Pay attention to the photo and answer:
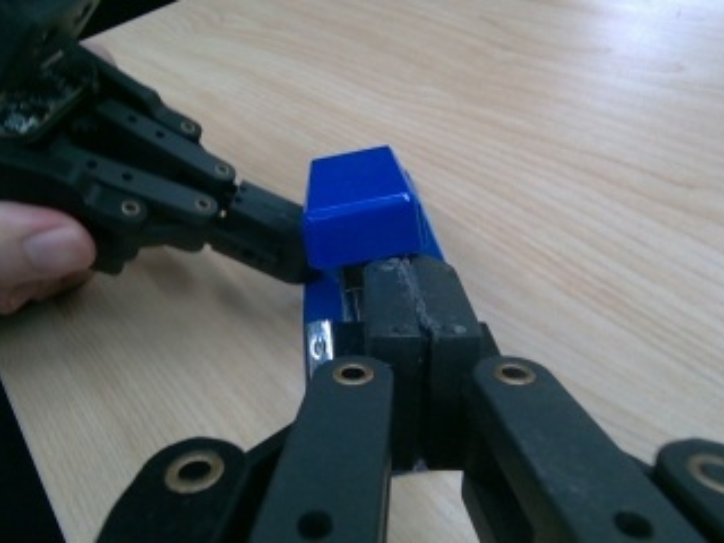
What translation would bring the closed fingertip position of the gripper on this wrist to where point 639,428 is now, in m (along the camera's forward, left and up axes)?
(0.030, -0.071, -0.040)

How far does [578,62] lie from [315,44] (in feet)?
0.59

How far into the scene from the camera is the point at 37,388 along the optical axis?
185 millimetres

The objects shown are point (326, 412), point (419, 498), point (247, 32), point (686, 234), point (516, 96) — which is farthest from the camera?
point (247, 32)

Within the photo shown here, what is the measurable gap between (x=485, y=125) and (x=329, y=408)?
22.7 cm

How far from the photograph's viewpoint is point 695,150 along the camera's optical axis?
22.1cm

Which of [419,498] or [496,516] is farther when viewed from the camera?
[419,498]

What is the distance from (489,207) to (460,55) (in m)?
0.15

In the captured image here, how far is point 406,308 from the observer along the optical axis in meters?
0.09

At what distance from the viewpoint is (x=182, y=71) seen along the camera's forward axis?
35.9 cm

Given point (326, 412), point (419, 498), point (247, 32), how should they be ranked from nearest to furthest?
point (326, 412), point (419, 498), point (247, 32)

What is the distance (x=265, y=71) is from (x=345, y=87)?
69 millimetres

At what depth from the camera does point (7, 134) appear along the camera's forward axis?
130mm

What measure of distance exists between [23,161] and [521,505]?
0.465ft

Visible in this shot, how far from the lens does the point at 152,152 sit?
0.16 meters

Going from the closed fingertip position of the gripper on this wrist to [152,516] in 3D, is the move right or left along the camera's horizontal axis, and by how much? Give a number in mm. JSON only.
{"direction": "left", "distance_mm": 31}

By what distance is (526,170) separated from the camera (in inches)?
9.01

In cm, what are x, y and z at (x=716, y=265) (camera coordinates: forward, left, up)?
(17.7, -12.9, 0.2)

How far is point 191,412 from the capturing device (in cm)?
16.8

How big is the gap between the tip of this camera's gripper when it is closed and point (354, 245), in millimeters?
30

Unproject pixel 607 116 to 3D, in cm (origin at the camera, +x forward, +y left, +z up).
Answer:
(24.9, -12.5, 7.9)

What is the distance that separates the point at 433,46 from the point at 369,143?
0.378ft

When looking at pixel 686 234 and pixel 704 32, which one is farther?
pixel 704 32

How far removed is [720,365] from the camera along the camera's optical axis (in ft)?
0.50

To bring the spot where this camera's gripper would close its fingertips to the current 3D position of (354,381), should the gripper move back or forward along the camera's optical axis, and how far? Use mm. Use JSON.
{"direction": "back", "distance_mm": 42}

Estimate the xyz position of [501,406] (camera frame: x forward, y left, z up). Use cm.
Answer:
(6.5, -1.8, -1.8)

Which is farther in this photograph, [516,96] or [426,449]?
[516,96]
